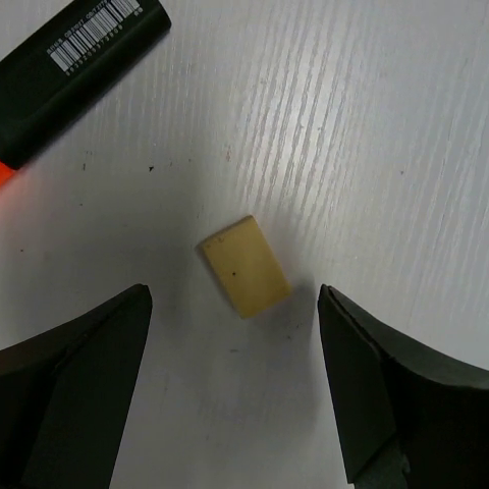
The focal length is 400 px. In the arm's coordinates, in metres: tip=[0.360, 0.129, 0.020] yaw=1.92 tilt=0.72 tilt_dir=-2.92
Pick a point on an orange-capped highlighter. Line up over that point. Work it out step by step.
Orange-capped highlighter: pixel (37, 107)
Going straight down, the gripper lands at: (233, 294)
Gap right in the image ≈ -0.064 m
Gap up in the image ≈ 0.065 m
Image right, in the arm's axes = (cos(yaw), sin(yaw)) = (cos(1.92), sin(1.92)) = (-0.342, 0.940)
Image up, in the arm's axes = (-sin(yaw), cos(yaw)) = (-0.940, -0.342)
Move = gap right × image right + gap up × image up = -0.064 × (-0.342, 0.940) + 0.065 × (-0.940, -0.342) = (-0.039, -0.082) m
Goal = tip + move = (0.360, 0.129) + (-0.039, -0.082) = (0.321, 0.047) m
Distance to move = √((-0.039)² + (-0.082)²) = 0.091 m
Lined up before the move (within 0.02 m)? 0.091 ≥ 0.02, so no
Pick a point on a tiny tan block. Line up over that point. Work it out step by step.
Tiny tan block: pixel (241, 265)
Going straight down, the gripper lands at: (233, 294)
Gap right in the image ≈ 0.002 m
Gap up in the image ≈ 0.012 m
Image right, in the arm's axes = (cos(yaw), sin(yaw)) = (cos(1.92), sin(1.92)) = (-0.342, 0.940)
Image up, in the arm's axes = (-sin(yaw), cos(yaw)) = (-0.940, -0.342)
Move = gap right × image right + gap up × image up = 0.002 × (-0.342, 0.940) + 0.012 × (-0.940, -0.342) = (-0.012, -0.002) m
Goal = tip + move = (0.360, 0.129) + (-0.012, -0.002) = (0.348, 0.127) m
Distance to move = √((-0.012)² + (-0.002)²) = 0.012 m
Lined up before the move (within 0.02 m)? 0.012 < 0.02, so yes
